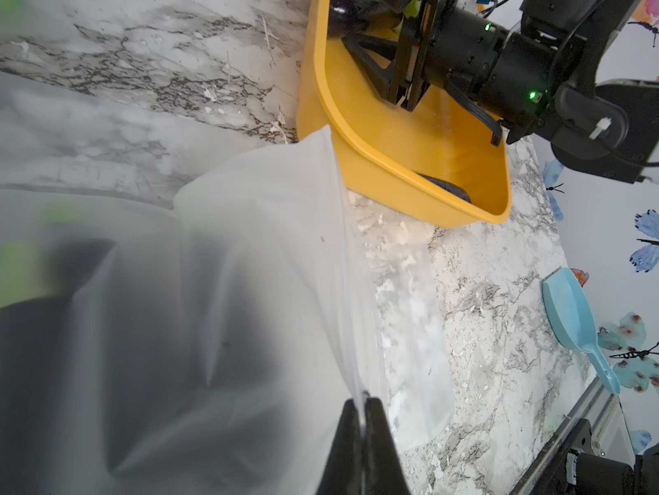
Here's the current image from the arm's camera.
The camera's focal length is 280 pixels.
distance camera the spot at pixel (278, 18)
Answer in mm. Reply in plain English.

The depth is 271 mm.

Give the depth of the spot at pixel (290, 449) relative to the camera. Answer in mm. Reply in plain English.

Maybe 170 mm.

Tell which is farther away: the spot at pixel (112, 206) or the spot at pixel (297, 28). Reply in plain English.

The spot at pixel (297, 28) is more distant.

